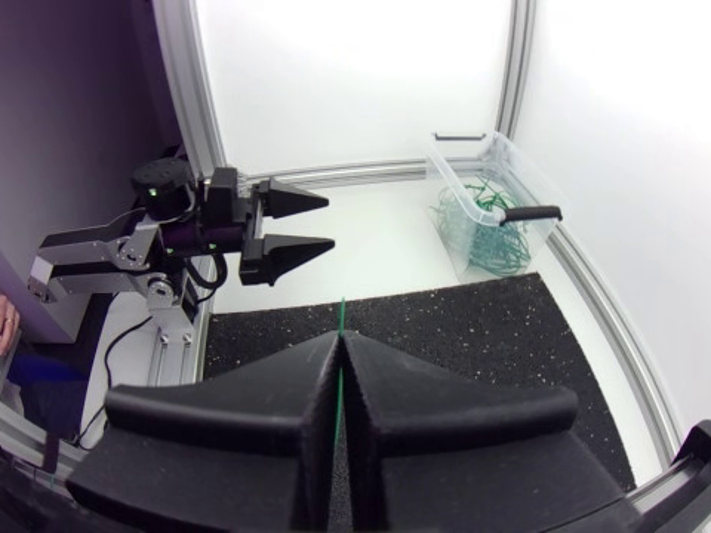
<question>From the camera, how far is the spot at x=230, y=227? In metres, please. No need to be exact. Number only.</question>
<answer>0.35</answer>
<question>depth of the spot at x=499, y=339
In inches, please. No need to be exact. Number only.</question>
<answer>19</answer>
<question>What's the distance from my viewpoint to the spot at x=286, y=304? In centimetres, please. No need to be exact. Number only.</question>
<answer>54</answer>
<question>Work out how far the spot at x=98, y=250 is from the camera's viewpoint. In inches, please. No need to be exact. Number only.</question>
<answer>13</answer>
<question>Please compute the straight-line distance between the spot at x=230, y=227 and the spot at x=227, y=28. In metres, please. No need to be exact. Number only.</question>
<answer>0.48</answer>
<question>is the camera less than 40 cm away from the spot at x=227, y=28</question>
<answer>no</answer>
